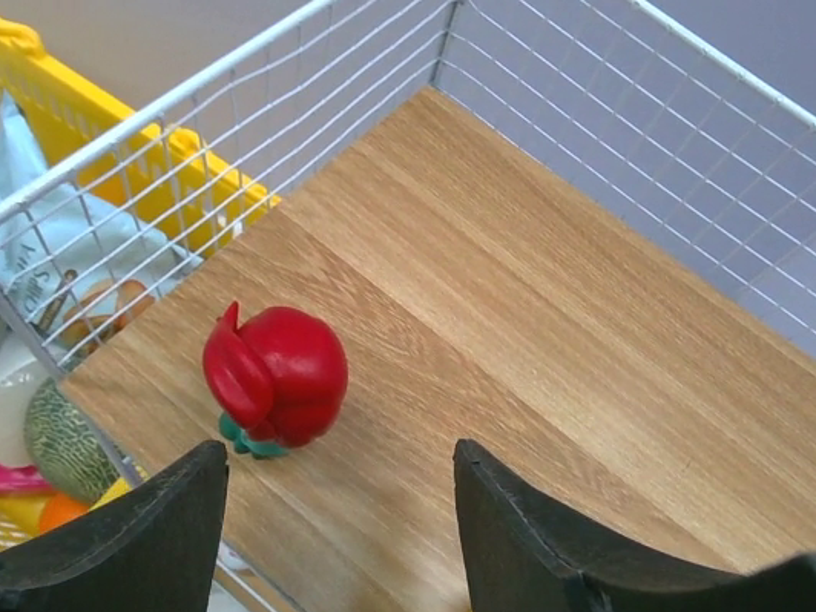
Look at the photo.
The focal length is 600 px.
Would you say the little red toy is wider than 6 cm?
no

